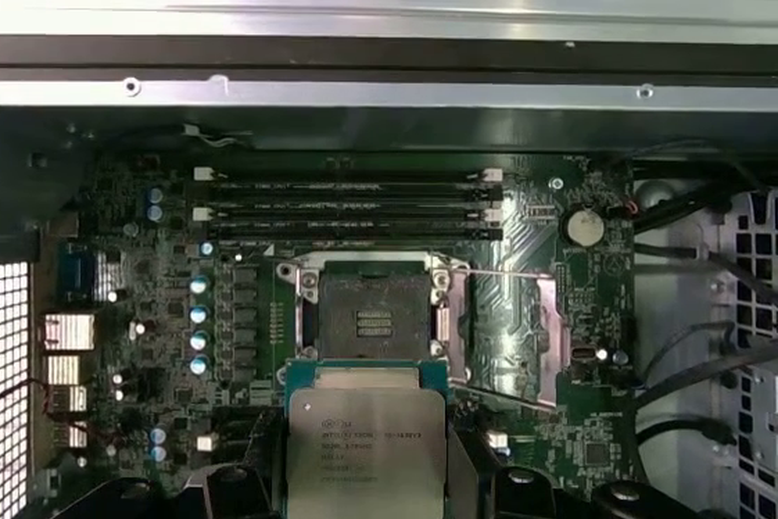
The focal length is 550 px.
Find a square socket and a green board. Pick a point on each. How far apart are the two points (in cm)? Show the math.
Square socket: at (369, 319), depth ≈ 29.2 cm
Green board: at (142, 337), depth ≈ 29.0 cm
Gap across the image ≈ 12.1 cm
Depth gap = 29.2 - 29.0 = 0.2 cm
Total distance = √(gap across the image² + depth gap²) = √(12.1² + 0.2²) = 12.1 cm
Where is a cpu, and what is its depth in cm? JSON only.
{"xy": [365, 453], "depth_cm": 14.8}
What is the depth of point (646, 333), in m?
0.313
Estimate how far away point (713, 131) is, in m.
0.212
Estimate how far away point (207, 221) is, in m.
0.279
